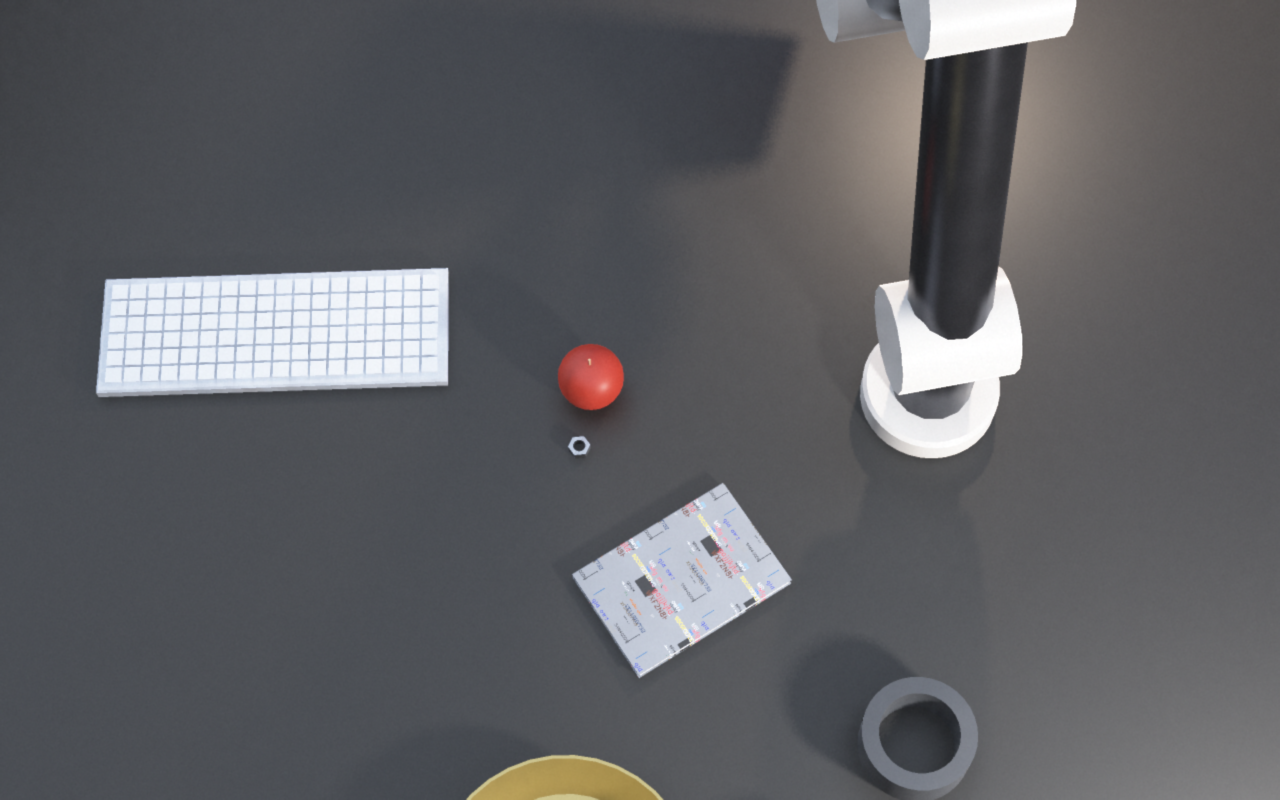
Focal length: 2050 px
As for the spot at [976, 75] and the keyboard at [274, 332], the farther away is the keyboard at [274, 332].
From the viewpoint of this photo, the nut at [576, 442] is 2.1 metres away.
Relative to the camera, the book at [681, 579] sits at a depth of 2.0 metres.
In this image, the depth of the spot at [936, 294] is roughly 1.8 metres.
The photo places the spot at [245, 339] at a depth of 2.1 metres.
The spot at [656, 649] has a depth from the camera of 2.0 metres.
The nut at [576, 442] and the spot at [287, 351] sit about 0.3 metres from each other.
